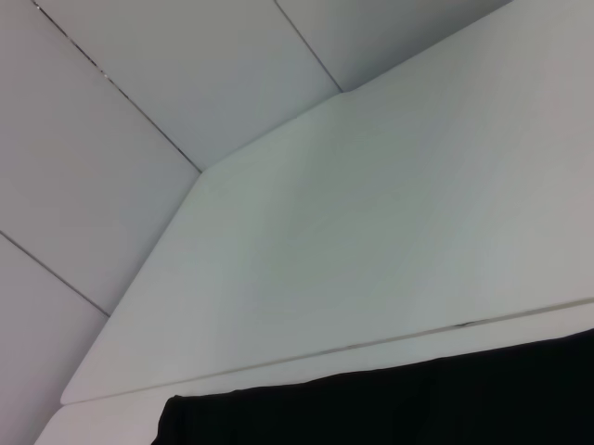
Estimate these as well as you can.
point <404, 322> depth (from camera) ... 0.50 m.
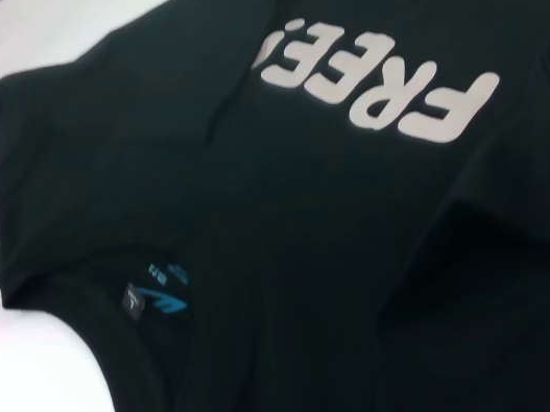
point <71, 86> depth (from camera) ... 0.49 m.
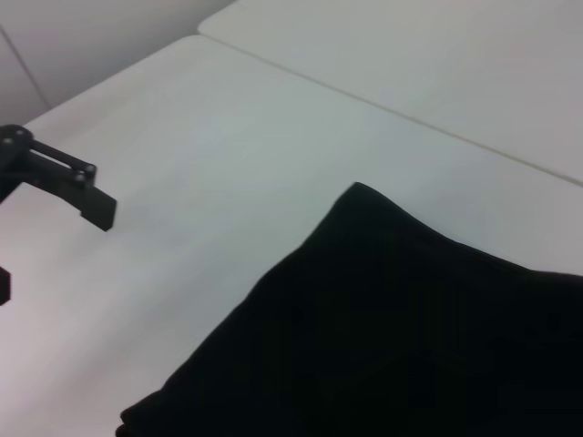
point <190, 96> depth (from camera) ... 0.63 m.
